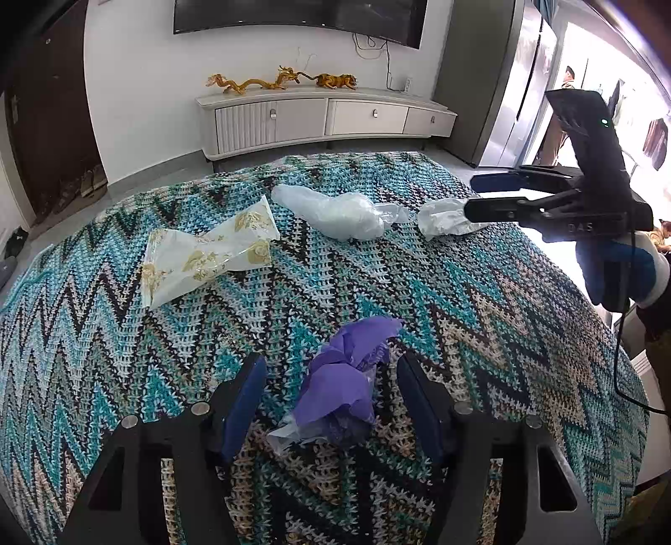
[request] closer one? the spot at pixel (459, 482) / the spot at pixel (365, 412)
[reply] I'd say the spot at pixel (459, 482).
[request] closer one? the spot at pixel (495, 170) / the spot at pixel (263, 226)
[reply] I'd say the spot at pixel (263, 226).
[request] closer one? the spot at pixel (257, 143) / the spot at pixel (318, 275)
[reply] I'd say the spot at pixel (318, 275).
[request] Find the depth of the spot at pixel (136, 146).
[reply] It's 89.3 centimetres away.
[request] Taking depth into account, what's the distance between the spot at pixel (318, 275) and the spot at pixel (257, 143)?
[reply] Approximately 118.8 centimetres.
